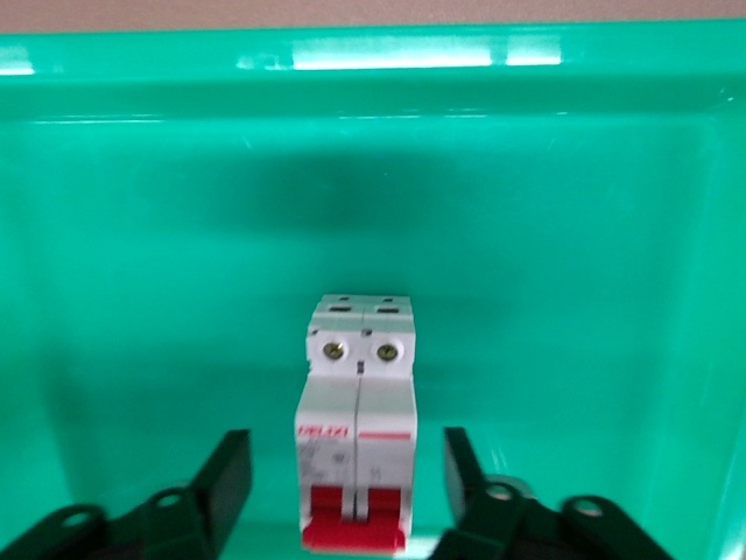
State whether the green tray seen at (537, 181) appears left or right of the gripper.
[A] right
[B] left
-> A
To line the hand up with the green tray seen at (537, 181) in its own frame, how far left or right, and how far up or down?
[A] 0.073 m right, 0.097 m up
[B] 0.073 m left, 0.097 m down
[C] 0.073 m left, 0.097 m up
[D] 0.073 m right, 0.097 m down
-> A
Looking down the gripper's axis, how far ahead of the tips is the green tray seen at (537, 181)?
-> 0.019 m
